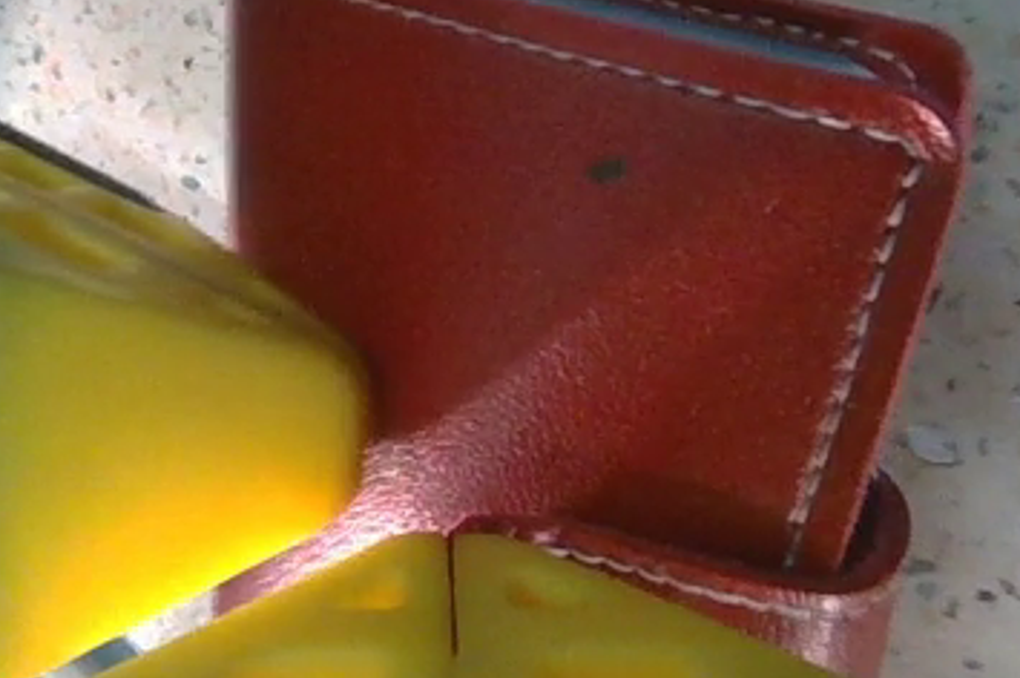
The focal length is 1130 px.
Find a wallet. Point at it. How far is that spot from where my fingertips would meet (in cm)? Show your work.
Where the fingertips would meet: pixel (457, 596), depth ≈ 9.3 cm
Wallet: pixel (619, 211), depth ≈ 8.8 cm
Forward = object depth - fingertip depth = 8.8 - 9.3 = -0.5 cm
Right of the fingertips ≈ 1.2 cm
Down from the fingertips ≈ -3.2 cm
Distance = √(forward² + right² + down²) = √((-0.5)² + 1.2² + (-3.2)²) = 3.5 cm
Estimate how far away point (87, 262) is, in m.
0.089
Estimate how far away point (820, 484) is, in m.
0.090
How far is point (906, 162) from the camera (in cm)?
7.9
